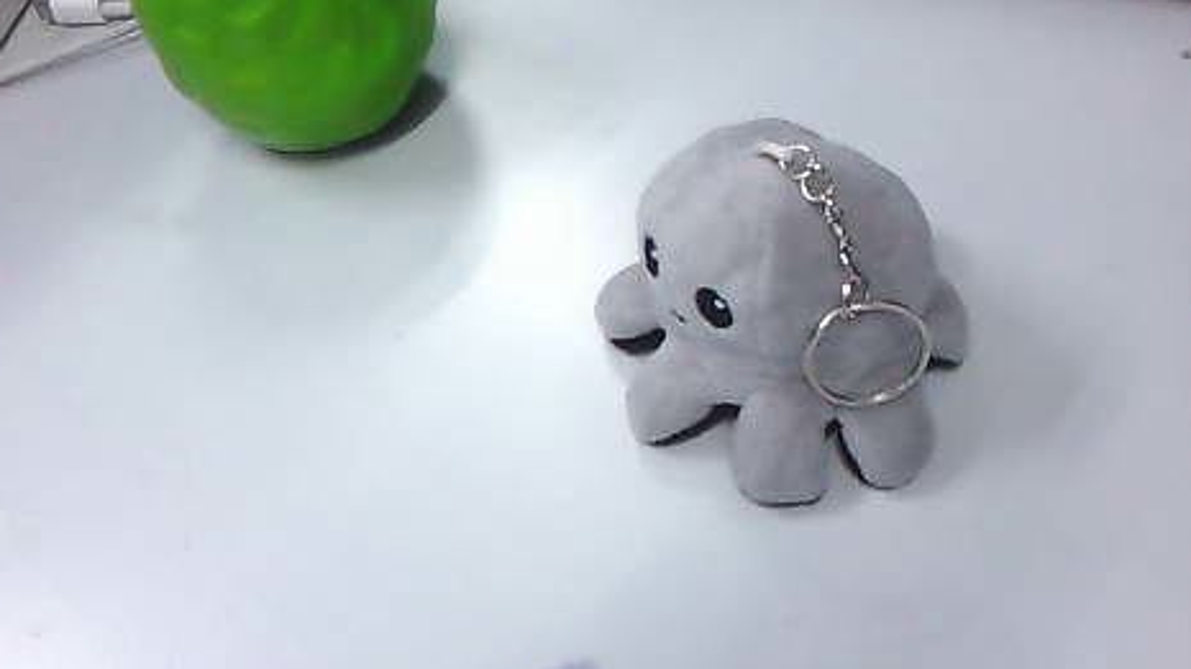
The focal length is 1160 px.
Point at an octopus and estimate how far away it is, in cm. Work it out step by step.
Pixel: (777, 306)
Opposite edges: (730, 447), (862, 155)
Size in the image = √((862 − 730)² + (447 − 155)²) = 320 px
Physical size ≈ 6.7 cm
Distance from the camera = focal length × physical size / size in the image = 1160 × 6.7 / 320 = 24.3 cm
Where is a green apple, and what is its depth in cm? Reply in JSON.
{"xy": [288, 1], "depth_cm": 29.9}
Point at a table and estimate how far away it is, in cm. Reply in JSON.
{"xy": [183, 475], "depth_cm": 27.2}
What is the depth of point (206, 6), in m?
0.299
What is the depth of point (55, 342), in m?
0.308
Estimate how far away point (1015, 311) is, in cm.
26.9
